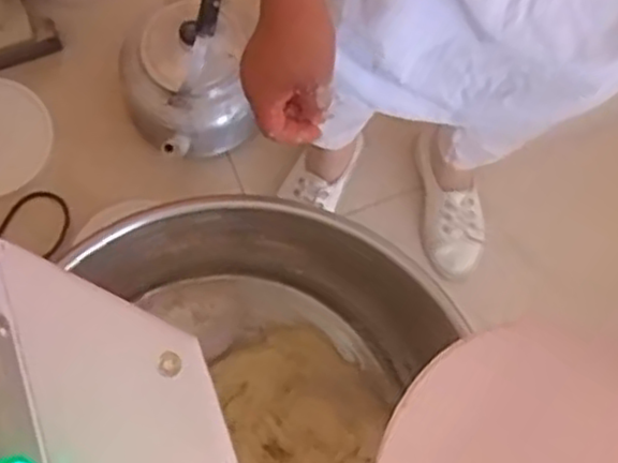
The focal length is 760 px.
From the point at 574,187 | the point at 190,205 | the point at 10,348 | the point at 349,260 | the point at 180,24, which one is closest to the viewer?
the point at 10,348

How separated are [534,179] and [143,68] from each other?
2.027 feet

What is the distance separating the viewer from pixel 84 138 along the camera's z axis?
1062mm

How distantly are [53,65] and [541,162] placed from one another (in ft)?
2.456

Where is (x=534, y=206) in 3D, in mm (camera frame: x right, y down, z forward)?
(339, -39, 1191)

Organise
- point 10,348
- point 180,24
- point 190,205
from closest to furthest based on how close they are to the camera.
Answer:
point 10,348 → point 190,205 → point 180,24

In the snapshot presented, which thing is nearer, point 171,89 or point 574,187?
point 171,89

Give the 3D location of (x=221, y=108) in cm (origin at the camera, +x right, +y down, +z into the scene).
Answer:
(-11.7, -16.3, 99.6)

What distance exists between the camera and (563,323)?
1.119 m

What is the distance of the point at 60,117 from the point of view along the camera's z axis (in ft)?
3.491

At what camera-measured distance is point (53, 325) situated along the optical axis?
344 mm

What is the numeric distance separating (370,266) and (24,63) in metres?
0.625

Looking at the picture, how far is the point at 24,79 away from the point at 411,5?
646 millimetres

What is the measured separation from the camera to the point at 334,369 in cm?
82.5

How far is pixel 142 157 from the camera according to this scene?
107.2cm

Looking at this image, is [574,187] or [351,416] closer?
[351,416]

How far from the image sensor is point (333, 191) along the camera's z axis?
105.4cm

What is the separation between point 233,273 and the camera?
0.812 m

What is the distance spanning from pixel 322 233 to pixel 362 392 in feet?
0.638

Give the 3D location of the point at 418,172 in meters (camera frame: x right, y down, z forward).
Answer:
(0.156, -0.087, 1.115)

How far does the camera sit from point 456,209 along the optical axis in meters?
1.066

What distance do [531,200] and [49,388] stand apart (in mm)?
974

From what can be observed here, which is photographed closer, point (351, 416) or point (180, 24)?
point (351, 416)
